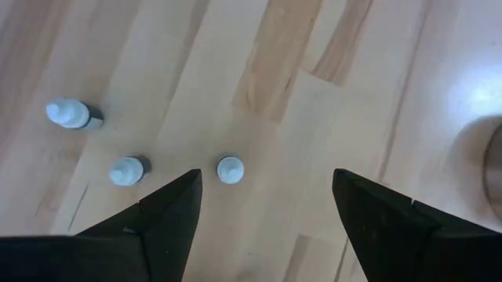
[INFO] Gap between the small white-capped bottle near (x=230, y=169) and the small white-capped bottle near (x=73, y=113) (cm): 8
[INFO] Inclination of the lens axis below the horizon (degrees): 80
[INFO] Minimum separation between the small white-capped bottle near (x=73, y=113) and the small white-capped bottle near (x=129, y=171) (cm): 3
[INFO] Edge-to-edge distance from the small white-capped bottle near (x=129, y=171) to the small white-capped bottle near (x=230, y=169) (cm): 5
